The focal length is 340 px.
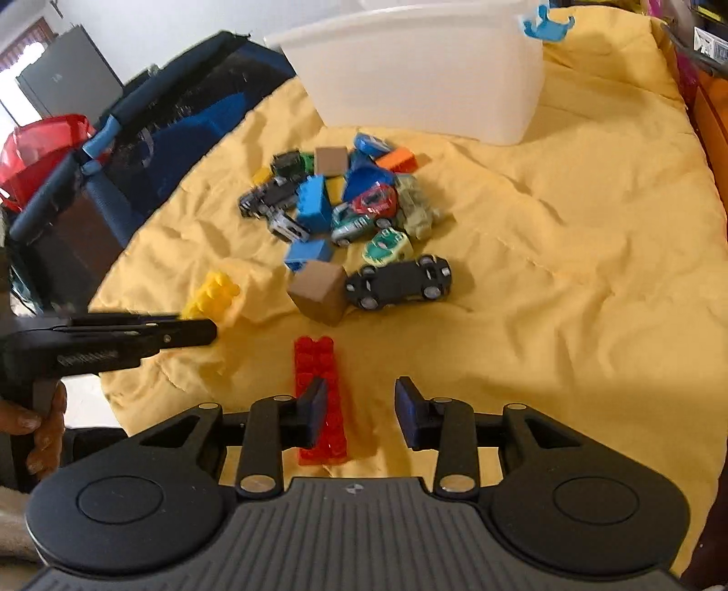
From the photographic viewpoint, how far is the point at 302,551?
0.04 meters

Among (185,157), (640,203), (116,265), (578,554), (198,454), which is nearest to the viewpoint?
(578,554)

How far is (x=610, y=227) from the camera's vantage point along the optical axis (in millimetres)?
186

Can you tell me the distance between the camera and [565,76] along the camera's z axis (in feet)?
0.95

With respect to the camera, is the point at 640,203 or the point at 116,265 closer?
the point at 640,203

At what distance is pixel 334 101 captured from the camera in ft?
1.07

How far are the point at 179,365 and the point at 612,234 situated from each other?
33.6 cm

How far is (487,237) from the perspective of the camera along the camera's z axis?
0.22m

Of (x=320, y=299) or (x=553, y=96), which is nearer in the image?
(x=320, y=299)

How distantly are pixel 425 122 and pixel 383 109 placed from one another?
0.154 ft

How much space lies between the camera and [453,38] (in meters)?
0.19

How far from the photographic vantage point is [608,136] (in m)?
0.23

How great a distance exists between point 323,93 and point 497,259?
0.27 meters

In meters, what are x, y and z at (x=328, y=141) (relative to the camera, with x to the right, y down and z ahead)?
(-0.037, -0.187, 0.352)

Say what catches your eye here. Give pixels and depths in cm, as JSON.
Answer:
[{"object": "black car", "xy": [401, 282], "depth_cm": 20.7}, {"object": "red brick", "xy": [316, 364], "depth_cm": 19.6}]

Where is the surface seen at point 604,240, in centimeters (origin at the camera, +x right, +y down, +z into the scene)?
(15.8, -4.3, 17.6)

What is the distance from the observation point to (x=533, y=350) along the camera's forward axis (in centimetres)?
16.8

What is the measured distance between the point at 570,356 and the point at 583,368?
1.1 cm
